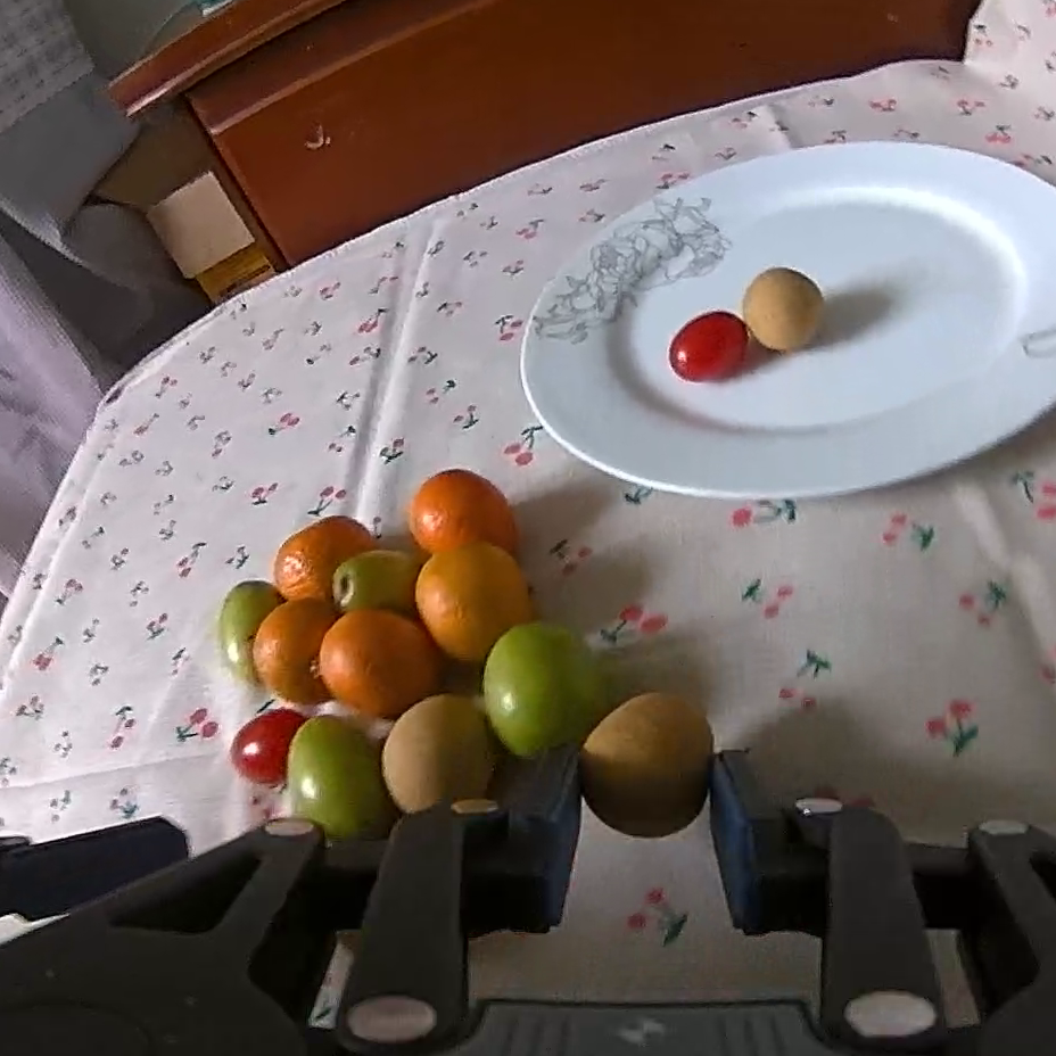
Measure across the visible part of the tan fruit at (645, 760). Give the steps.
Physical span ≈ 2.5 cm
Opposite edges: (645, 693), (645, 836)
Span in pixels = 836 − 693 = 143 px
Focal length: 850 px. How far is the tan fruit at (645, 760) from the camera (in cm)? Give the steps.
Depth = focal length × physical span ÷ span in pixels = 850 × 2.5 ÷ 143 = 14.9 cm
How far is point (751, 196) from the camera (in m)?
0.326
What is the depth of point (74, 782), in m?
0.254
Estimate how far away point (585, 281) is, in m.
0.315
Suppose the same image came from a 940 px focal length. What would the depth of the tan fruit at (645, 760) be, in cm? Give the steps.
Depth = focal length × physical span ÷ span in pixels = 940 × 2.5 ÷ 143 = 16.4 cm
